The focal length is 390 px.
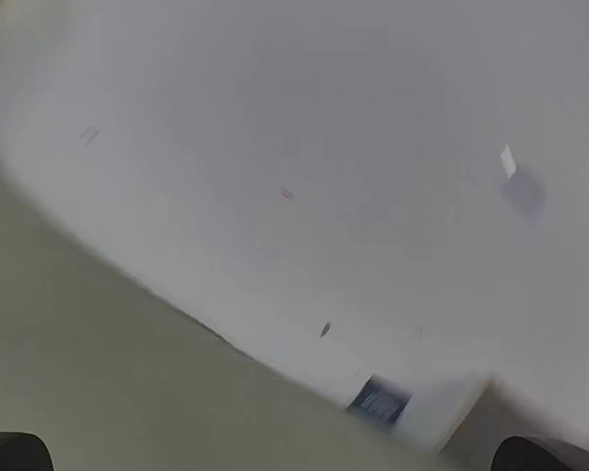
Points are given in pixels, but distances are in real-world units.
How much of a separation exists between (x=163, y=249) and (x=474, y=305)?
3.370 feet

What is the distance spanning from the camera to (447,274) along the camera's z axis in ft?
4.013

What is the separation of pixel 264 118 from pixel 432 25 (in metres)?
0.697

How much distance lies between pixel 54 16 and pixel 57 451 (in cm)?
139.6

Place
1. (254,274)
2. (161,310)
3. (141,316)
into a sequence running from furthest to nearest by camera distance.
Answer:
(254,274)
(161,310)
(141,316)

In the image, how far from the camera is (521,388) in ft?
4.134

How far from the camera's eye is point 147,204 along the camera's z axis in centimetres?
113.0

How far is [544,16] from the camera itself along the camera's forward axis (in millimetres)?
1254

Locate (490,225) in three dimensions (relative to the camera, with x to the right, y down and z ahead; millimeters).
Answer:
(667, -36, 1236)

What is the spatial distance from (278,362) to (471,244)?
0.737 meters

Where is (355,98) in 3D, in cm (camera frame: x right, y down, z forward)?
(19.5, -43.1, 118.6)

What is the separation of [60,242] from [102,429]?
2.400 feet

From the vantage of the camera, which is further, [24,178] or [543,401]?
[543,401]

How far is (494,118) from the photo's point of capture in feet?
4.042

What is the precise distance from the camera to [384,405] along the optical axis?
1210 mm

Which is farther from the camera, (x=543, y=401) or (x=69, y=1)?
(x=543, y=401)

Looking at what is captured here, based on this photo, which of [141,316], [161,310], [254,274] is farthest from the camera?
[254,274]

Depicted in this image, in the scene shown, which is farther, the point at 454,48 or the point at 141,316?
the point at 454,48

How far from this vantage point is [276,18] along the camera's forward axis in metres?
1.159

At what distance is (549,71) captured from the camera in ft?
4.117

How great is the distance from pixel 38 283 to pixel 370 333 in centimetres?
94.7

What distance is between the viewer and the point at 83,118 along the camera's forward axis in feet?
3.636

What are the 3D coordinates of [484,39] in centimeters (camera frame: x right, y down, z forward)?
(70.1, -72.1, 122.6)
